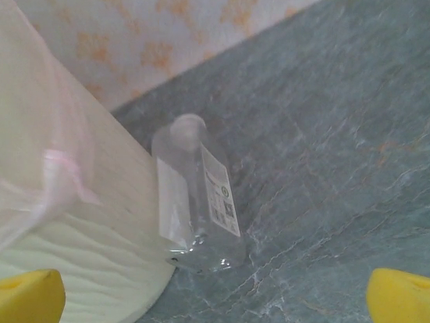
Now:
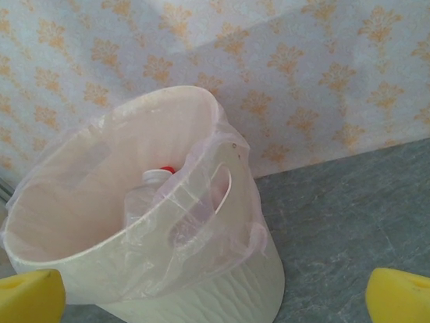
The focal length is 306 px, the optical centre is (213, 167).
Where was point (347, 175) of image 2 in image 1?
[245, 62]
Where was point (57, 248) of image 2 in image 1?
out of view
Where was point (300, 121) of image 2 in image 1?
[172, 1]
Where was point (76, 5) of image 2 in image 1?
out of view
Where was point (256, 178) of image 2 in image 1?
[142, 94]
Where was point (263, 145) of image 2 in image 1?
[136, 46]
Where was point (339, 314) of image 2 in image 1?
[248, 232]
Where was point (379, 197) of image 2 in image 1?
[283, 78]
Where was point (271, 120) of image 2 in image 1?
[134, 6]
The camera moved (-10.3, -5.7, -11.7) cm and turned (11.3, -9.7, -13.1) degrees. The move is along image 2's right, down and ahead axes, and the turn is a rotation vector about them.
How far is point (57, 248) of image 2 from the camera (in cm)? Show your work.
Match in image 1: out of view, so can't triangulate
Depth ≈ 35.0 cm
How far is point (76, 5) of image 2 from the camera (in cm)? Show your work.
Match in image 1: out of view, so can't triangulate
Depth ≈ 48.6 cm
